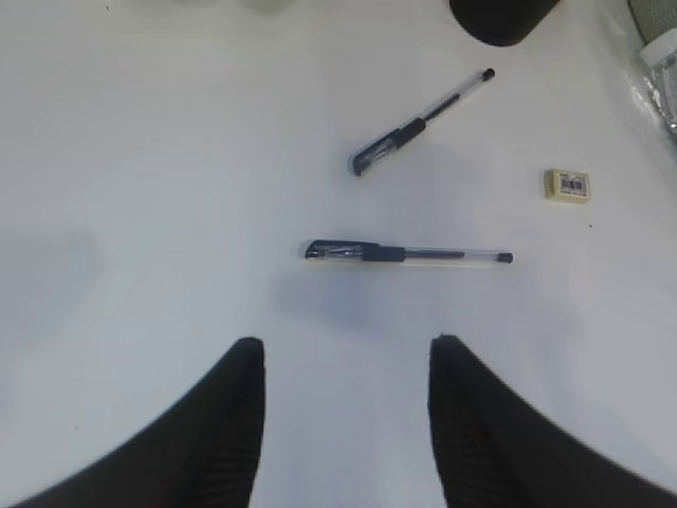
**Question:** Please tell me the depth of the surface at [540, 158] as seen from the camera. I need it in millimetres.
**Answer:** 411 millimetres

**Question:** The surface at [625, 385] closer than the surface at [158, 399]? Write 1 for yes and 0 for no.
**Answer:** 0

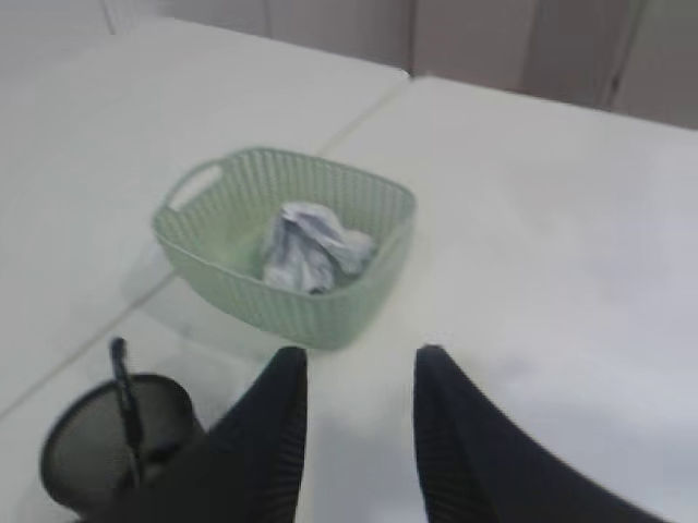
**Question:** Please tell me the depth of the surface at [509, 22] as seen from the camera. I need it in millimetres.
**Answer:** 1858 millimetres

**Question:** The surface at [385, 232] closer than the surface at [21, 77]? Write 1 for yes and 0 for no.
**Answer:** 1

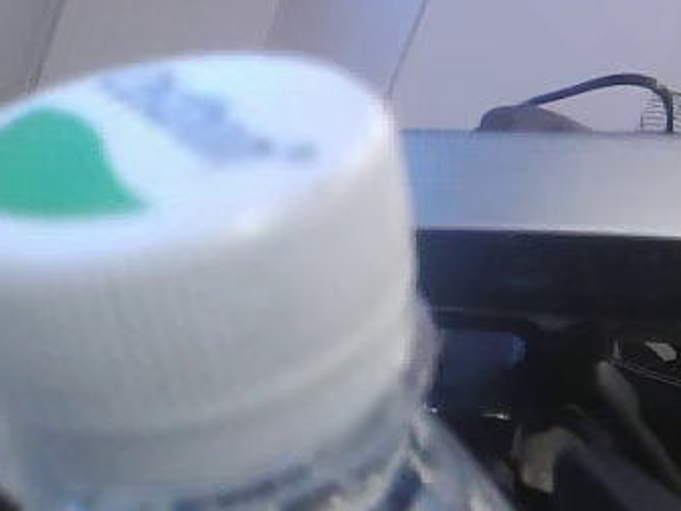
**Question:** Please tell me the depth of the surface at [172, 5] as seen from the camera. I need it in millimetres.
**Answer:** 1798 millimetres

